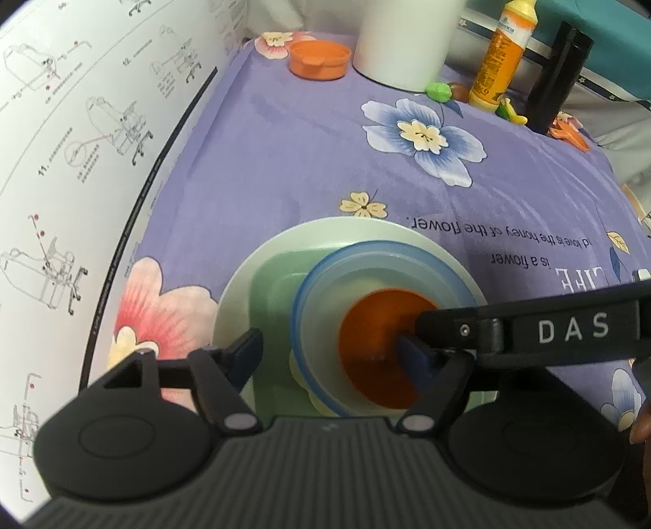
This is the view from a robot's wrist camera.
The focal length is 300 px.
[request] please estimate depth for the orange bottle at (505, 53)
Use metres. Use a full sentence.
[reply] Measured from the camera, the orange bottle at (505, 53) is 0.315 m away.
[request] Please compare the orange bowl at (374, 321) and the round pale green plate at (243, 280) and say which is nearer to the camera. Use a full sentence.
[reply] The nearer to the camera, of the orange bowl at (374, 321) and the round pale green plate at (243, 280), is the orange bowl.
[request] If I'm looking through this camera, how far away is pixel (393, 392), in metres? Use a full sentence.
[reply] Pixel (393, 392) appears at a camera distance of 0.133 m.
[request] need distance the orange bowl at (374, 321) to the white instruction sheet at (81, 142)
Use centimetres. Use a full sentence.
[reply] The actual distance between the orange bowl at (374, 321) and the white instruction sheet at (81, 142) is close to 27.1 cm.
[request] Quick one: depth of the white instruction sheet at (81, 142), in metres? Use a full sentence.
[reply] Relative to the camera, the white instruction sheet at (81, 142) sits at a depth of 0.179 m.
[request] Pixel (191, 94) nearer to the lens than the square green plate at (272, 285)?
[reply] no
